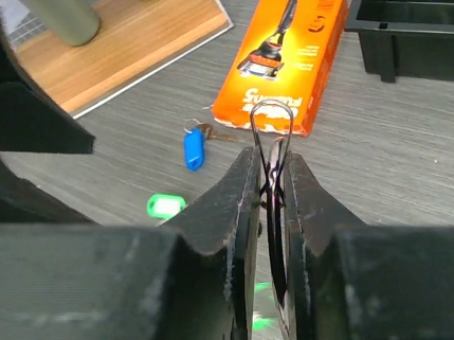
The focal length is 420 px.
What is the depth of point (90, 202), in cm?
43.0
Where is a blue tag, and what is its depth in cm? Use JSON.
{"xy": [194, 141], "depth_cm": 42.5}
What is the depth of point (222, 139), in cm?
42.5
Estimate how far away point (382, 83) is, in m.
0.41
